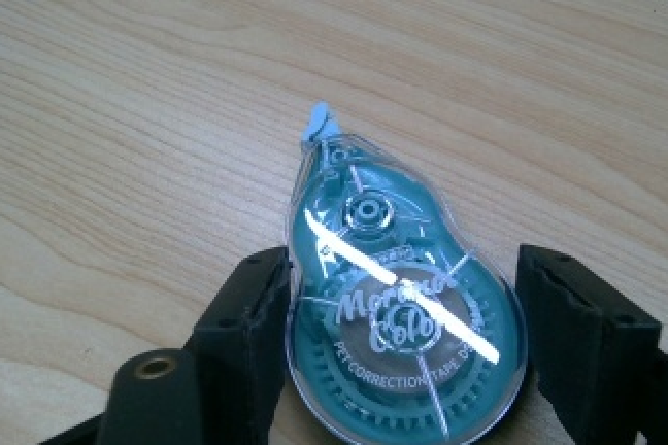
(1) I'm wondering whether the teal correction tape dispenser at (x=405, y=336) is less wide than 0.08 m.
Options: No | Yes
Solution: Yes
